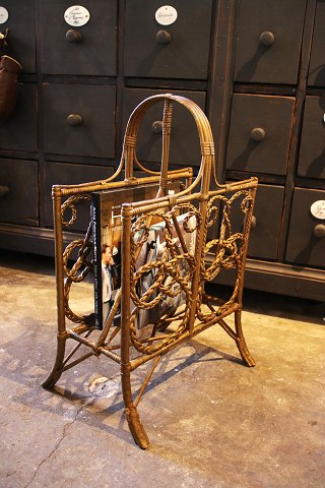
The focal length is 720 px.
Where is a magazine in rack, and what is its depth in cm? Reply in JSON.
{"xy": [113, 247], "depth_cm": 132.5}
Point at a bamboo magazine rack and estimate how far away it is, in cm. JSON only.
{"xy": [171, 264], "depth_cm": 127.6}
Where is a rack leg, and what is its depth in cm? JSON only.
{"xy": [133, 414], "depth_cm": 127.7}
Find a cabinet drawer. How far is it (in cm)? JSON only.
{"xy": [178, 132], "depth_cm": 173.7}
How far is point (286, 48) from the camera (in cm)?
160.5
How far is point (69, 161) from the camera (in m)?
1.879
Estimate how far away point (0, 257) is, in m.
2.176
